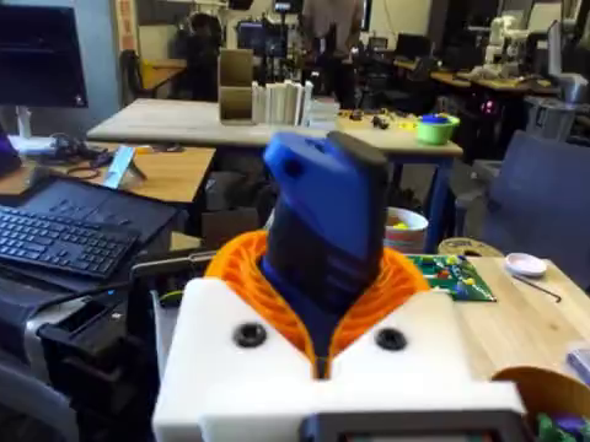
Check which of pixel (471, 138) and pixel (9, 176) is farther from the camera. pixel (471, 138)
Along the viewing direction, how far away is pixel (531, 79)? about 15.7 ft
Compared with pixel (157, 112), is pixel (470, 69) closer to the camera? no
How far from the camera would you say pixel (475, 130) is? about 15.8 ft
Next, the distance between pixel (157, 112) and pixel (471, 138). about 11.7 ft
Calculate the distance from pixel (475, 130) to pixel (478, 25). about 5.6 ft
How far does pixel (9, 176) sit from pixel (470, 69)? about 17.5 ft
Checking: how far is pixel (478, 25) from my camera right now? about 18.2 ft
